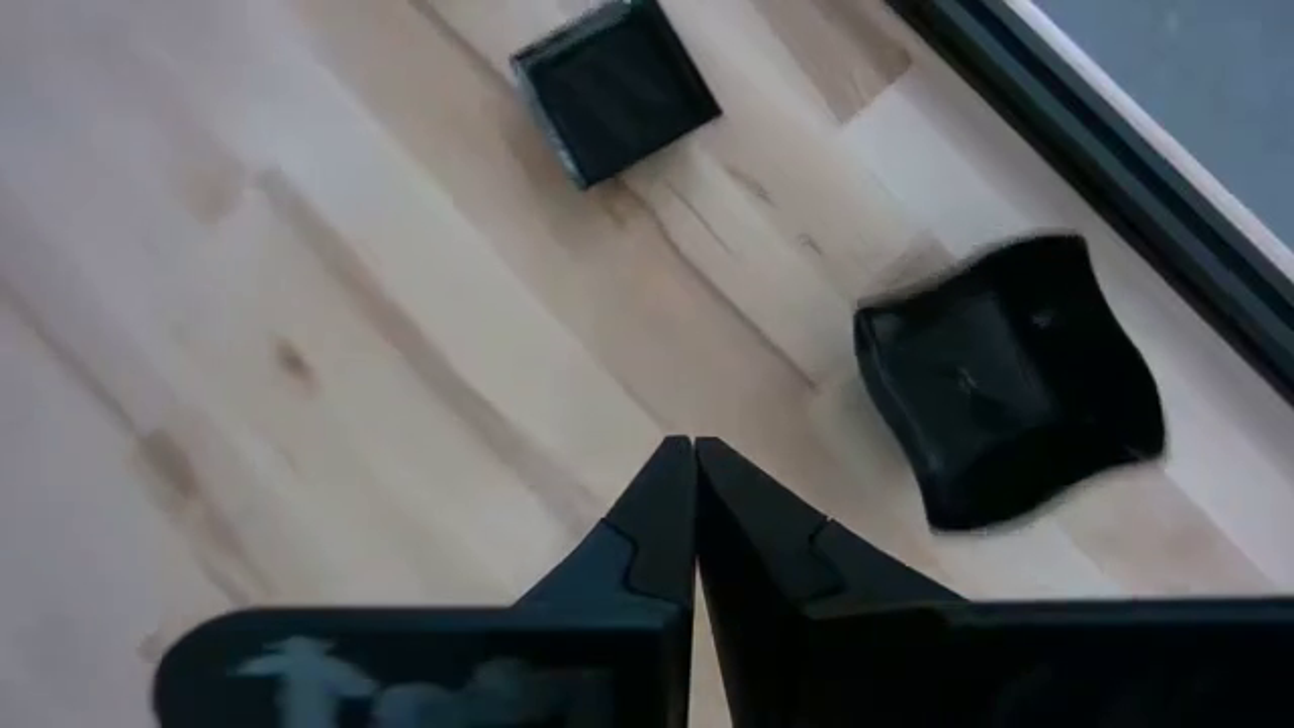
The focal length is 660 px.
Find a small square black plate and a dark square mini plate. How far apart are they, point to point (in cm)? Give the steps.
Small square black plate: at (613, 83), depth: about 25.7 cm
Dark square mini plate: at (1007, 377), depth: about 23.2 cm
Gap in the image plane: about 18.2 cm
Depth gap = 25.7 - 23.2 = 2.5 cm
Distance = sqrt(gap in the image plane^2 + depth gap^2) = sqrt(18.2^2 + 2.5^2) = 18.4 cm
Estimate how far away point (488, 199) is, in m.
0.27
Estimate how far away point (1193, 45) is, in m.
0.25
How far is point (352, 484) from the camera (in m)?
0.27
